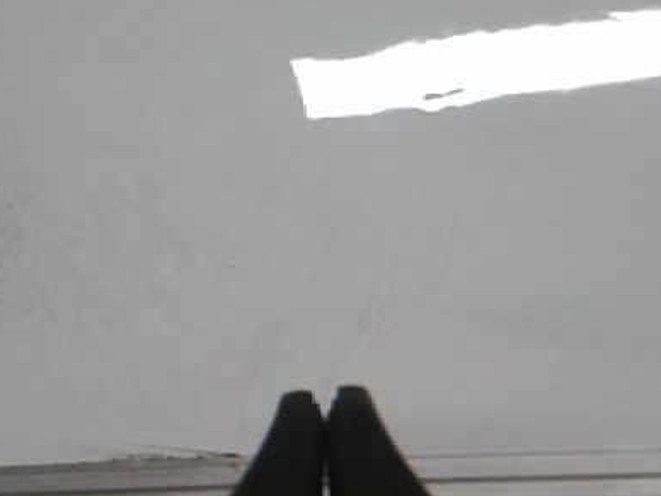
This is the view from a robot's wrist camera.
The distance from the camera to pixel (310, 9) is 334 mm.
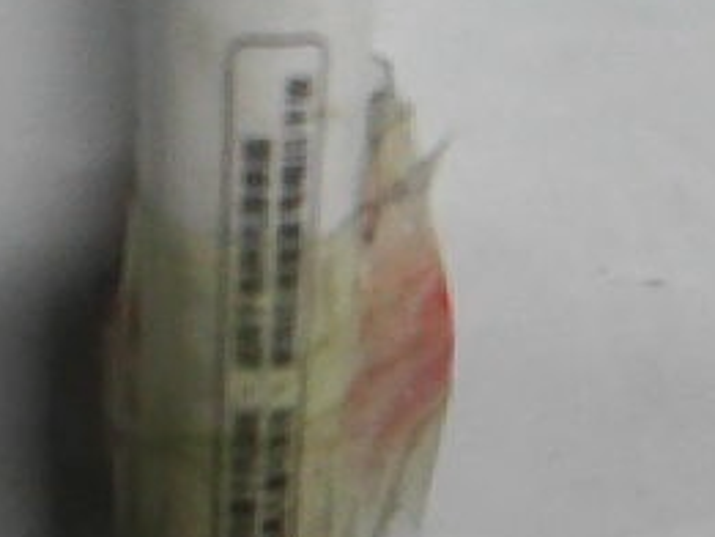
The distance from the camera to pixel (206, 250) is 89 mm.
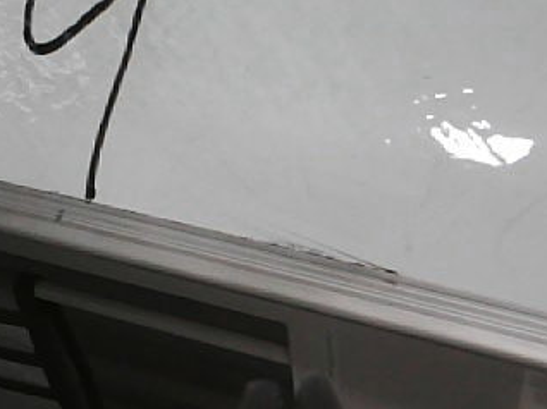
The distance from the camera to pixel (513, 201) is 278 mm.
